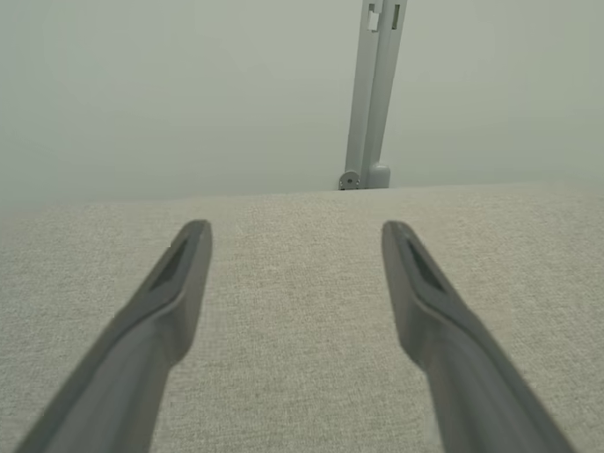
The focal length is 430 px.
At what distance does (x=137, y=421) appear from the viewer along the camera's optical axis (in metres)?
0.067

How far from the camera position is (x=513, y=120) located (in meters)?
0.771

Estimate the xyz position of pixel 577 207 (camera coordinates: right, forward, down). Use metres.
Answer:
(0.263, 0.418, -0.019)

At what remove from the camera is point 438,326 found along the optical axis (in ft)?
0.259

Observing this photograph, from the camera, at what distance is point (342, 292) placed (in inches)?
11.27

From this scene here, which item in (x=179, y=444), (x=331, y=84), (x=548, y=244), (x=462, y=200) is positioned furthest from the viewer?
(x=331, y=84)

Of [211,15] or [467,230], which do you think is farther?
[211,15]

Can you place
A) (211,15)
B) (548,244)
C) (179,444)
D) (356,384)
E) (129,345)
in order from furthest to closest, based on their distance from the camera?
1. (211,15)
2. (548,244)
3. (356,384)
4. (179,444)
5. (129,345)

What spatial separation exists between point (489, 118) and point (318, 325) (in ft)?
2.098

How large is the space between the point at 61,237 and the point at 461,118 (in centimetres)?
65.5

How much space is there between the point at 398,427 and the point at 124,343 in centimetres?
17.7

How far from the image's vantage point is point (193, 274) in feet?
0.295

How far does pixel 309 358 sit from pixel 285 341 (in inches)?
0.68

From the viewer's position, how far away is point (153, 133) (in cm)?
64.8

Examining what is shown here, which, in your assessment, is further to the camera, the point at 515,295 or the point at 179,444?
the point at 515,295

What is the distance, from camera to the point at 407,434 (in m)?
0.209

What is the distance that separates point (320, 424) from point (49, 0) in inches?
23.70

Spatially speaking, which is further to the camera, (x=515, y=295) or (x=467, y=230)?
(x=467, y=230)

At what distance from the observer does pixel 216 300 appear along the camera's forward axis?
0.902ft

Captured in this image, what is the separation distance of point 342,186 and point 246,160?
0.583 ft

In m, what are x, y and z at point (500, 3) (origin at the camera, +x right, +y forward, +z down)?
(0.304, 0.651, -0.341)

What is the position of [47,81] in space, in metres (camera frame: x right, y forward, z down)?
(-0.358, 0.578, -0.204)

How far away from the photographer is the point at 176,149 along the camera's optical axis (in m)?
0.668
